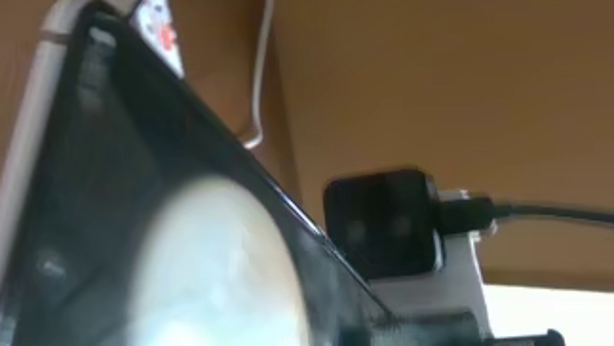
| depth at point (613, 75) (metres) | 0.77 |
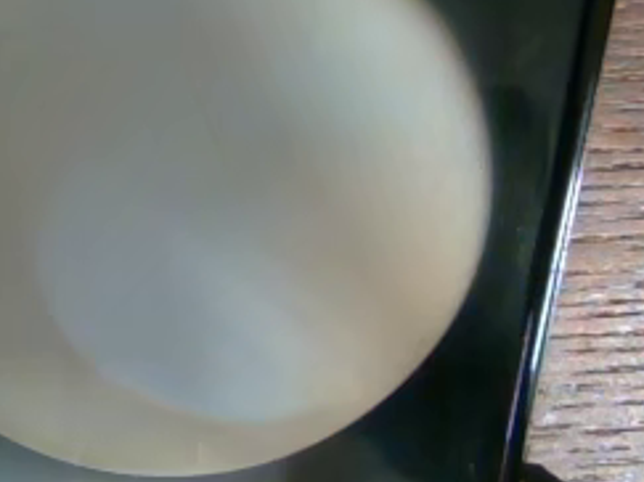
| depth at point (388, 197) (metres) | 0.07 |
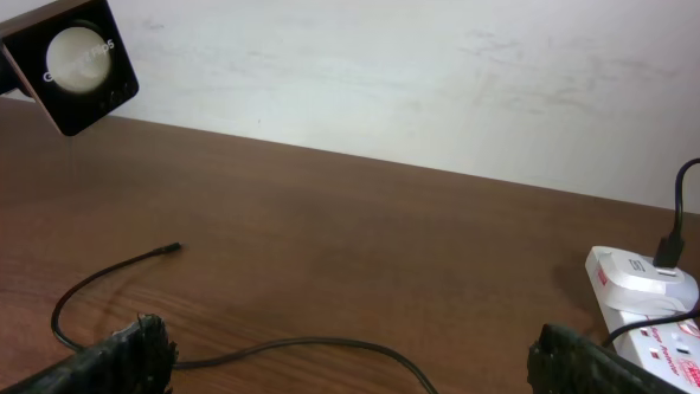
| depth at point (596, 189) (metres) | 0.57 |
